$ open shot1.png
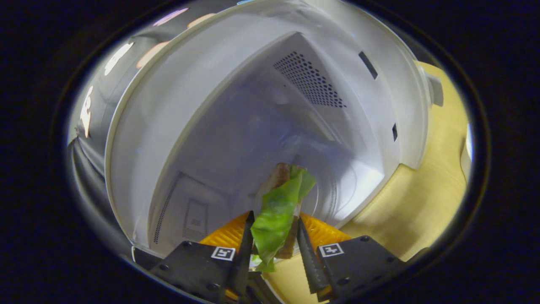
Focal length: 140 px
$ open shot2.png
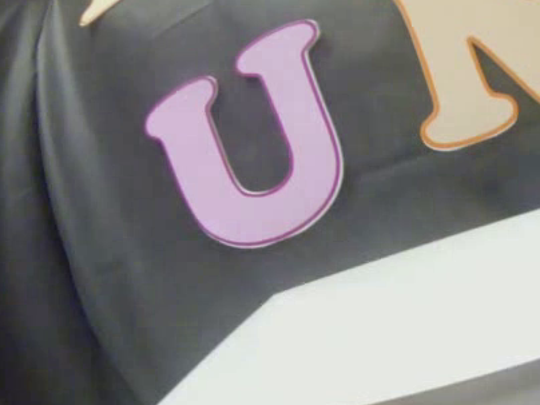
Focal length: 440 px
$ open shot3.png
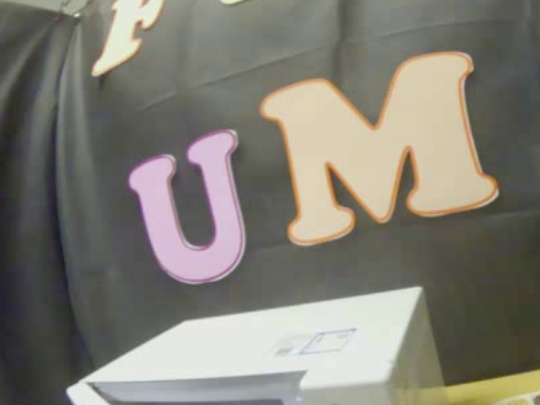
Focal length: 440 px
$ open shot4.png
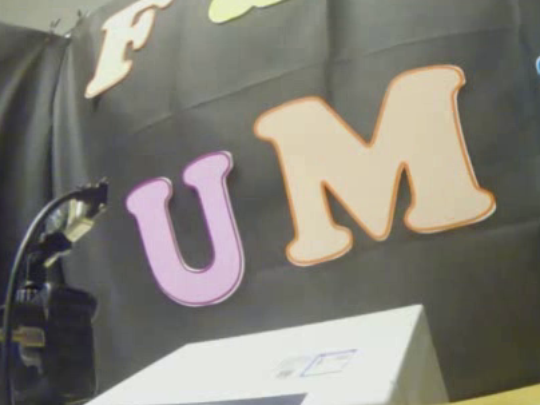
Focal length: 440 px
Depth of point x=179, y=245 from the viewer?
87.8 centimeters.

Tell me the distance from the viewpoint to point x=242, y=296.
80.5 centimeters.

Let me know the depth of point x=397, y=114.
66.3 centimeters.

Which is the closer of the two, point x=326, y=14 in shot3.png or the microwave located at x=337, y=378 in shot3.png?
The microwave located at x=337, y=378 in shot3.png.

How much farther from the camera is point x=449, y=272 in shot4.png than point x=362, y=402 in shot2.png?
48.9 centimeters.

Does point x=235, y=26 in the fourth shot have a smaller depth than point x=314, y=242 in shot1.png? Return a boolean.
False

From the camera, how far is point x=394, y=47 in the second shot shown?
48.4 centimeters.

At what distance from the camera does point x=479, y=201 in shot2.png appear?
46.3 centimeters.

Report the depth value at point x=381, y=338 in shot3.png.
37.3 centimeters.

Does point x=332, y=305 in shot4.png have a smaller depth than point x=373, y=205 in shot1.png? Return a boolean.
False

